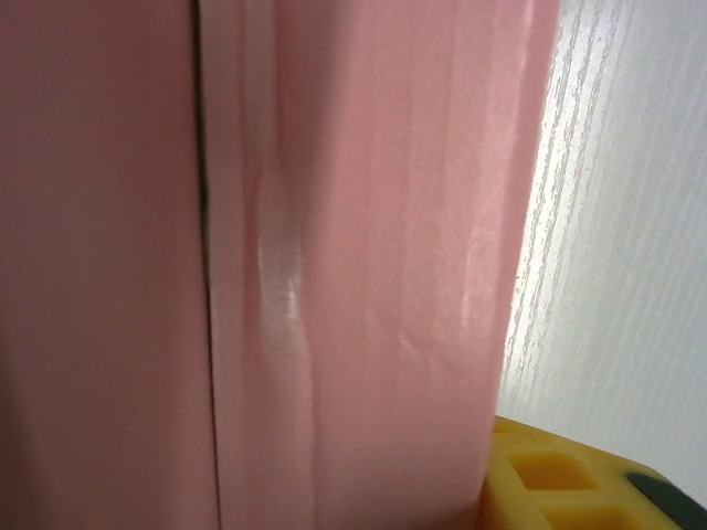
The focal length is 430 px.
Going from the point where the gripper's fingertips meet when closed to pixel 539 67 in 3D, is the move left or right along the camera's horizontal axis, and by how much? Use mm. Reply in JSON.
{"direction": "right", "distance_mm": 19}

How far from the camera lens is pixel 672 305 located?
16.4cm

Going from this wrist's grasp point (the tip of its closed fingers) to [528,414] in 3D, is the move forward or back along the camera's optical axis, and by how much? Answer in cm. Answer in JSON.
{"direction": "forward", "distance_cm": 8.0}

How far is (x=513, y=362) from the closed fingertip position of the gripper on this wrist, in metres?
0.10

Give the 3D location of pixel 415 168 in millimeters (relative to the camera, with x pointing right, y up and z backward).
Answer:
(7, 11, -48)

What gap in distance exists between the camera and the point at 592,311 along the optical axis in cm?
16.4

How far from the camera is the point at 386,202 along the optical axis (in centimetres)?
4.9

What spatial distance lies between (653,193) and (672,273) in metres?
0.03

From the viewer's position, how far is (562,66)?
141 mm

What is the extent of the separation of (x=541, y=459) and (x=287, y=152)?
6.1 centimetres

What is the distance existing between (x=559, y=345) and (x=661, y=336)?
41 mm

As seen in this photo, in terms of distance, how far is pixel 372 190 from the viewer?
49 millimetres

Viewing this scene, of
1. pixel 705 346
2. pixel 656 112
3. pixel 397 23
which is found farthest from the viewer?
pixel 705 346

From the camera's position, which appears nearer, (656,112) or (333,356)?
(333,356)

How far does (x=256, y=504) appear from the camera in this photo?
6.1 centimetres

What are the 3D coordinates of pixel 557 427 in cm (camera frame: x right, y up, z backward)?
(8.5, -6.6, -17.5)

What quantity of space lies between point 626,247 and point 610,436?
0.263ft

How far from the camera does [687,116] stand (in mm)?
147

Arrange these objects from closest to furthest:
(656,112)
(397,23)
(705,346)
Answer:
1. (397,23)
2. (656,112)
3. (705,346)

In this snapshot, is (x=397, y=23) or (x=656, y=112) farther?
(x=656, y=112)

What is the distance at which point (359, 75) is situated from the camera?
0.150 ft

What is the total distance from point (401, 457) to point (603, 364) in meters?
0.15

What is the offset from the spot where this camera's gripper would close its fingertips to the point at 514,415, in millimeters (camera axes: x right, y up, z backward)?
(64, -26, -80)

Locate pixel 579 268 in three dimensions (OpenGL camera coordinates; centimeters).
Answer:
(8.5, -0.1, -15.9)

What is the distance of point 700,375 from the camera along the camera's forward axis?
6.79 inches

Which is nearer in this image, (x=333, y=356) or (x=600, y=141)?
(x=333, y=356)

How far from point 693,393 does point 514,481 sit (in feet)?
0.54
